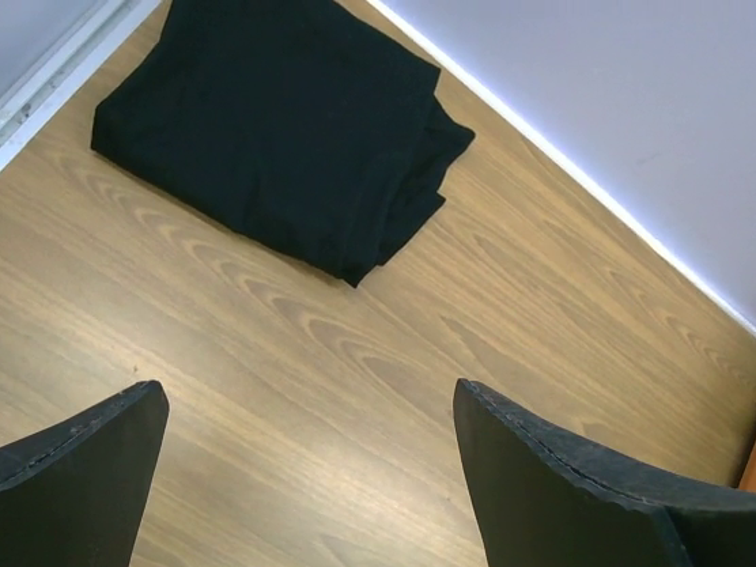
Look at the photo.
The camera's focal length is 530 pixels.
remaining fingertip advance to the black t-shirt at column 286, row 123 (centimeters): 33.1
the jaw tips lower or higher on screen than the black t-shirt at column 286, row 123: lower
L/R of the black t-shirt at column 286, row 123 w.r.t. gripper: left
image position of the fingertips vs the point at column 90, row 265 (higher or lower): lower
